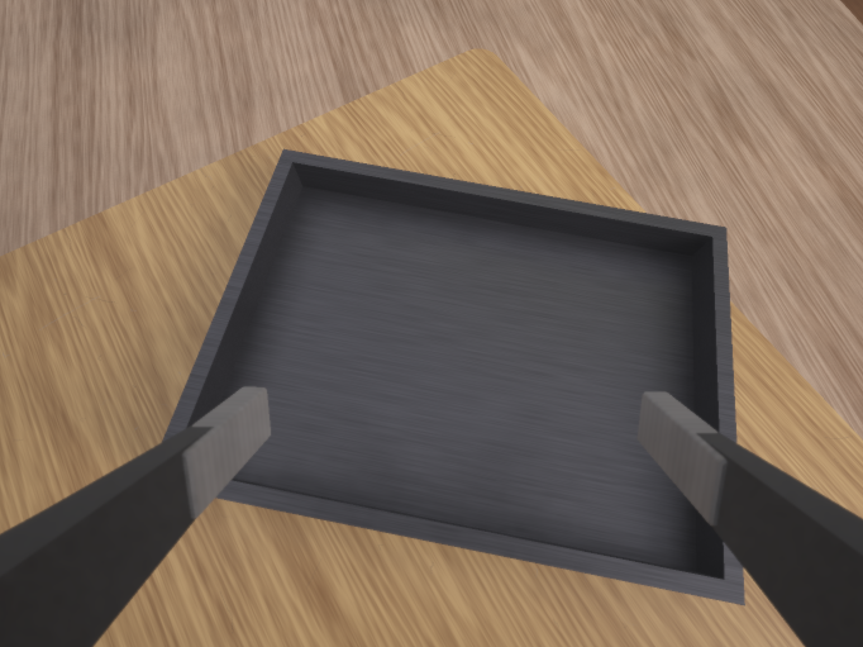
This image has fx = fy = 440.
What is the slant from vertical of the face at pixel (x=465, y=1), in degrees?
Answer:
90
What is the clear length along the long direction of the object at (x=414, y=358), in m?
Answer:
0.17
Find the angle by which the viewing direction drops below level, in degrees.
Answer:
68
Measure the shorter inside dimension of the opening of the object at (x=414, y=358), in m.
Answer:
0.12
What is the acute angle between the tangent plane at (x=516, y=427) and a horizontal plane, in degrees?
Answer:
0
